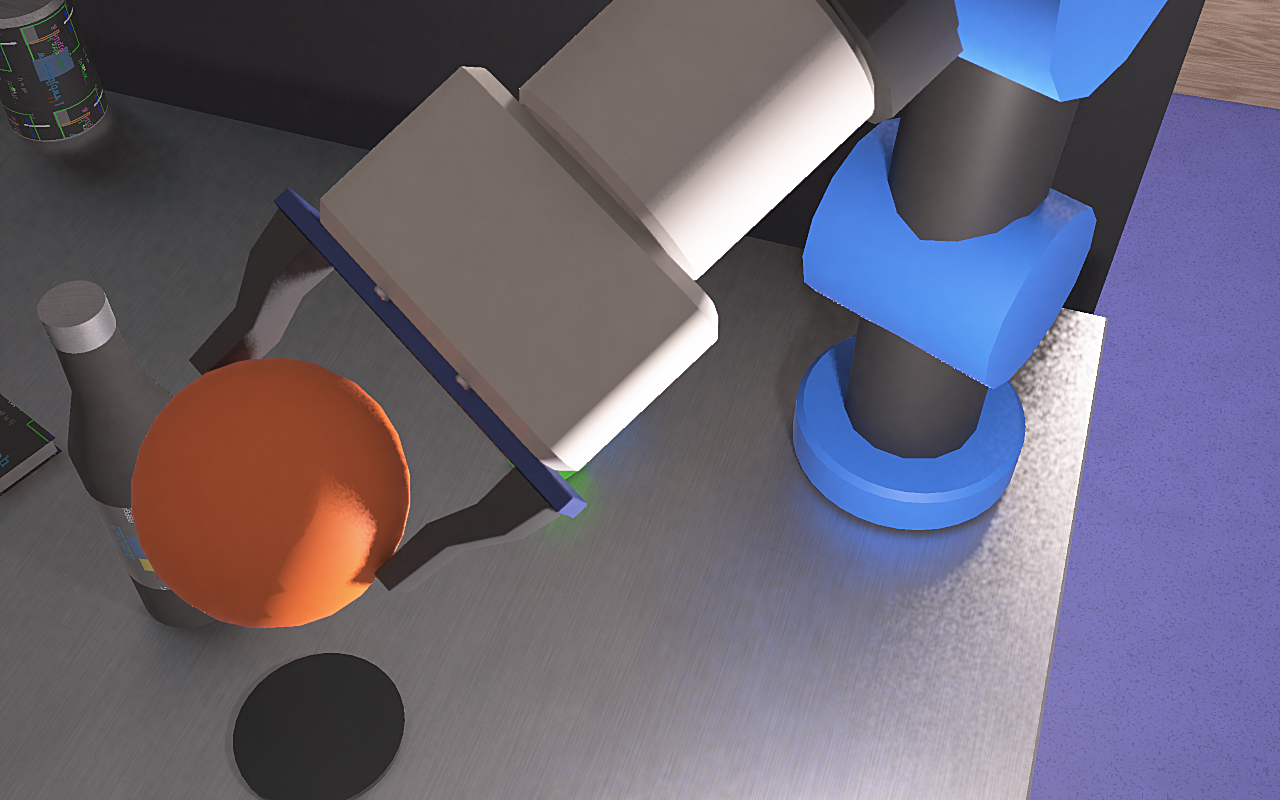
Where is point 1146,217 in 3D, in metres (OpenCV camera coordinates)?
(0.785, -0.283, 2.152)

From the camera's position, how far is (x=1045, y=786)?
5.061ft

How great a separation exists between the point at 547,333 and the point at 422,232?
4.5 centimetres

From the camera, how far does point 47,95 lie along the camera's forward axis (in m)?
1.030

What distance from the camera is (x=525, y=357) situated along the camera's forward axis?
365 mm

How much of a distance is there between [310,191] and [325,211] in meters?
0.674

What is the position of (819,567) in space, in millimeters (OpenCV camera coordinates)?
(105, 98, 812)

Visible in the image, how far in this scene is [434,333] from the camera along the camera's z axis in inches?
14.61

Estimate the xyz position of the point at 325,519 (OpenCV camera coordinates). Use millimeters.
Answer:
(-80, 30, 353)

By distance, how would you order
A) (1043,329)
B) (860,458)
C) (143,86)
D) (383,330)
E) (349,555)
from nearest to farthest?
(349,555), (1043,329), (860,458), (383,330), (143,86)

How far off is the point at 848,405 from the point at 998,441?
9.1 cm

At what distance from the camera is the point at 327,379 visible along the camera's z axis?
1.218 feet

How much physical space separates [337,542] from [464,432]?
0.523m

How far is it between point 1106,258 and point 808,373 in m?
0.397

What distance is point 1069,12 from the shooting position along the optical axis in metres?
0.350

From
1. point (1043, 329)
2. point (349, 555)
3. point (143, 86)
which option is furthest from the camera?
point (143, 86)

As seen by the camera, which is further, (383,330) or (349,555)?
(383,330)

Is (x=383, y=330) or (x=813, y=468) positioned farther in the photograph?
(x=383, y=330)

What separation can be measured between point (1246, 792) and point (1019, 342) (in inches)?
41.07

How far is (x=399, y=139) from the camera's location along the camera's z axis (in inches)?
14.94

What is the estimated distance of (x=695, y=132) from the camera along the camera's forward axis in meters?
0.355

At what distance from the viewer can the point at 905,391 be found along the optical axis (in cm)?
78.0

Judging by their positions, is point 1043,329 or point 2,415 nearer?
point 1043,329
